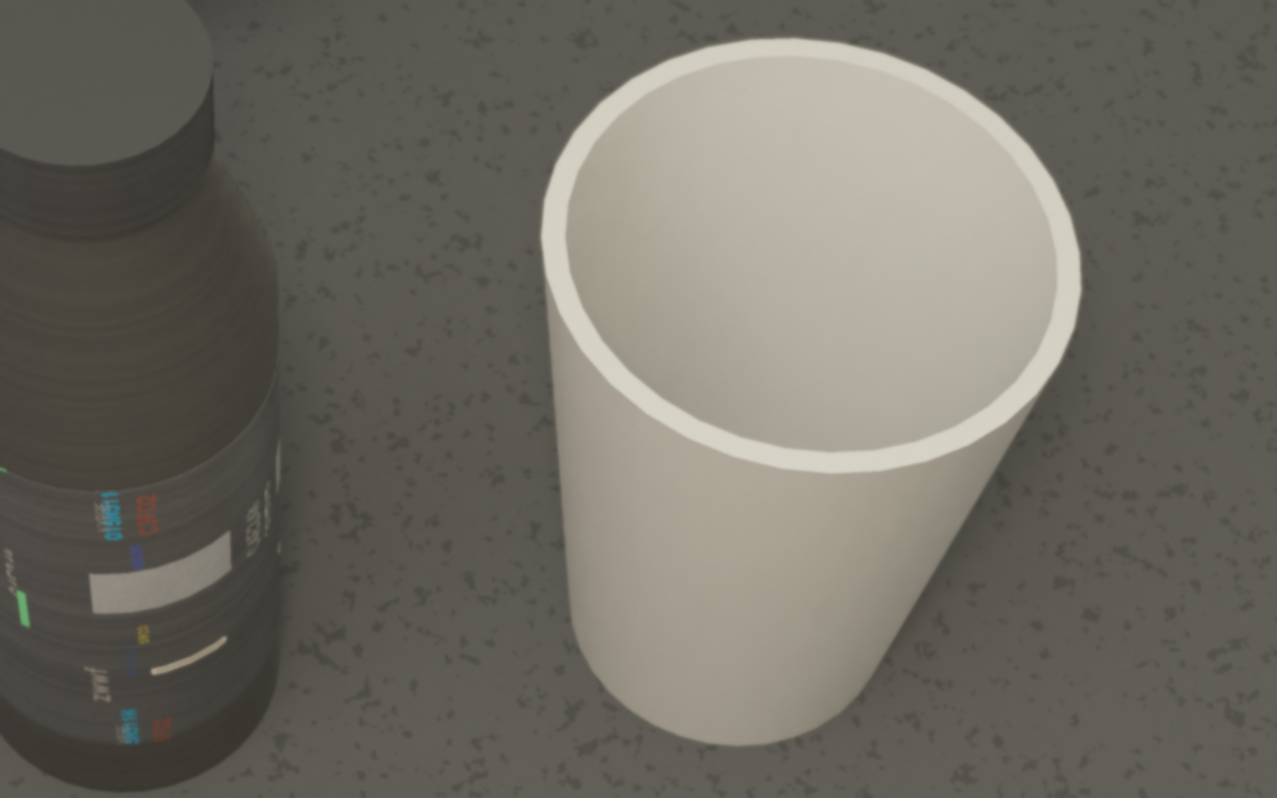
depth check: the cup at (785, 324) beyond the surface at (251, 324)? Yep
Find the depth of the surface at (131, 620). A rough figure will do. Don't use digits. Sixteen inches
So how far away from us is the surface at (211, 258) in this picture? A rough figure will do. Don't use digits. Fourteen inches
